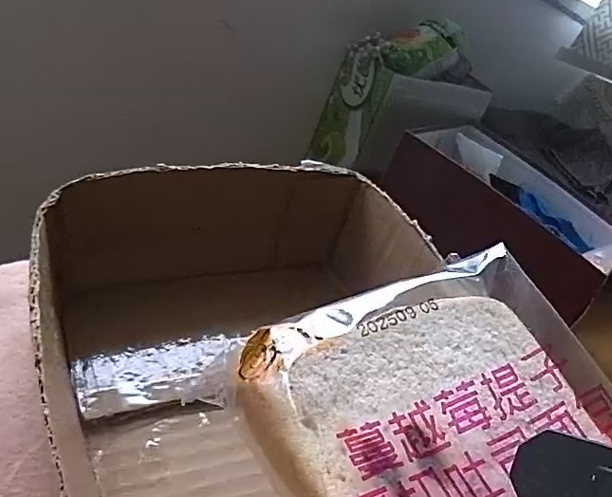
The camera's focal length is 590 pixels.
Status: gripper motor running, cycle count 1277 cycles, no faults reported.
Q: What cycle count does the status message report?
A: 1277 cycles
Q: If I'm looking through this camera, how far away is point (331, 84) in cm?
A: Approximately 84.3 centimeters.
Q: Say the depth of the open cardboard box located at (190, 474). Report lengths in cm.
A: Approximately 21.3 centimeters.
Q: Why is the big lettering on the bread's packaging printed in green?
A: It's not green; it's pinkish red.
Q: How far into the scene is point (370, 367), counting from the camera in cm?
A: Approximately 13.4 centimeters.
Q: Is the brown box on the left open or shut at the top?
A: The brown box is open at the top.
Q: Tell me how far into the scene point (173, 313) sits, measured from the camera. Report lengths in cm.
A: Approximately 28.1 centimeters.
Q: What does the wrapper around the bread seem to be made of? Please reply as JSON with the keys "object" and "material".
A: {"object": "bread wrapper", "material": "clear plastic"}
